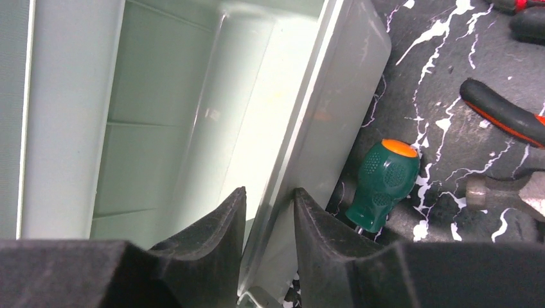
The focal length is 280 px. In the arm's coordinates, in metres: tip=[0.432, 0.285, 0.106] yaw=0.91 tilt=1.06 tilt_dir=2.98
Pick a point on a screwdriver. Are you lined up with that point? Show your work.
Screwdriver: at (389, 170)
Spot straight below the gripper: (326, 183)
Offset right in the picture: about 0.045 m
Offset up in the picture: about 0.011 m
Picture right, in the arm's axes = (cos(yaw), sin(yaw)) = (cos(0.91), sin(0.91)) = (0.614, 0.790)
Picture up, in the arm's axes = (-sin(yaw), cos(yaw)) = (-0.790, 0.614)
Move = offset right * picture right + offset up * picture up = 0.045 * (0.614, 0.790) + 0.011 * (-0.790, 0.614) = (0.019, 0.042) m
Target = tip + move = (0.432, 0.285) + (0.019, 0.042) = (0.451, 0.327) m
Distance to move = sqrt(0.019^2 + 0.042^2) = 0.046 m
Lined up (within 0.02 m)? 0.046 >= 0.02, so no
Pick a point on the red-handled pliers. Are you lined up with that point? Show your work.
Red-handled pliers: at (515, 120)
Spot straight below the gripper: (326, 183)
Offset right in the picture: about 0.102 m
Offset up in the picture: about 0.036 m
Picture right, in the arm's axes = (cos(yaw), sin(yaw)) = (cos(0.91), sin(0.91)) = (0.614, 0.790)
Picture up, in the arm's axes = (-sin(yaw), cos(yaw)) = (-0.790, 0.614)
Move = offset right * picture right + offset up * picture up = 0.102 * (0.614, 0.790) + 0.036 * (-0.790, 0.614) = (0.034, 0.103) m
Target = tip + move = (0.432, 0.285) + (0.034, 0.103) = (0.466, 0.388) m
Distance to move = sqrt(0.034^2 + 0.103^2) = 0.108 m
Lined up (within 0.02 m)? 0.108 >= 0.02, so no
